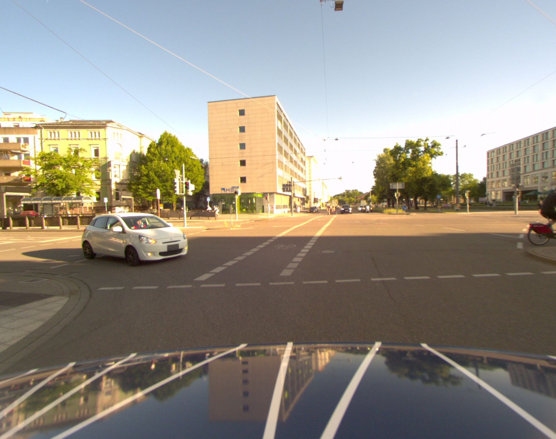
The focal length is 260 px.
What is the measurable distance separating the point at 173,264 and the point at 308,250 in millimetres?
4545

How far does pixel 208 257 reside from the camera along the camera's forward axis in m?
9.03

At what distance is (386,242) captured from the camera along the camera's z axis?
10370 mm

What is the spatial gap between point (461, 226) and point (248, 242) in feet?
42.8

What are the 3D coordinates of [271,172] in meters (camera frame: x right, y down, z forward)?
(-1.07, -9.02, 50.31)

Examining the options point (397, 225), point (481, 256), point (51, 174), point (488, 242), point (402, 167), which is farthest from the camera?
point (402, 167)

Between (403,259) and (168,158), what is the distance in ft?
169

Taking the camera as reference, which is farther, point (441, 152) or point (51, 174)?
point (441, 152)

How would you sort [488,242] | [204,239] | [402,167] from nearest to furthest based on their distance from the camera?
[488,242] → [204,239] → [402,167]

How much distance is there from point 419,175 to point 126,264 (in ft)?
180

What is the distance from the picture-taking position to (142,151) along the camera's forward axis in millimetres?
53374

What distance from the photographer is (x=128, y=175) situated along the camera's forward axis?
157ft

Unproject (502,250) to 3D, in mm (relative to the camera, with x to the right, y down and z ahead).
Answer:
(7221, 995, 8003)

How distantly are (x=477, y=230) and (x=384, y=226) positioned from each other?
5.32 m

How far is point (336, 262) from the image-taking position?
24.7 feet

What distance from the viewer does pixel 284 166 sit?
57047 mm

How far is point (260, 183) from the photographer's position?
50960 mm

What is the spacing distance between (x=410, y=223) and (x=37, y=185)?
52.3m

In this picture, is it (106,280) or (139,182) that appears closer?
(106,280)

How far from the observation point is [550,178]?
73.0 meters

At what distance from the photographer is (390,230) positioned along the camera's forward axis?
1430 centimetres

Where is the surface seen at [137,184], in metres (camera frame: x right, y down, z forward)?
(-23.23, -5.88, 44.79)

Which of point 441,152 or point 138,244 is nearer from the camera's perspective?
point 138,244
